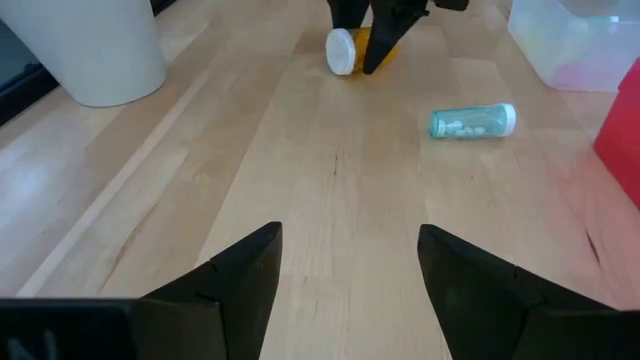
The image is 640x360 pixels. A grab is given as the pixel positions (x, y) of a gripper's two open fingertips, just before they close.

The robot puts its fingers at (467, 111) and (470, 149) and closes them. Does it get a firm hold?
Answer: Yes

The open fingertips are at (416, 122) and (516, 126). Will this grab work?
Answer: Yes

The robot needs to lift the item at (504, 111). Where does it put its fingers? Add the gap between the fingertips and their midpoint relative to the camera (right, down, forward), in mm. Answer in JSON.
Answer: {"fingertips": [[417, 128], [517, 128]], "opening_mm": 85, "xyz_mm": [122, -47, 272]}

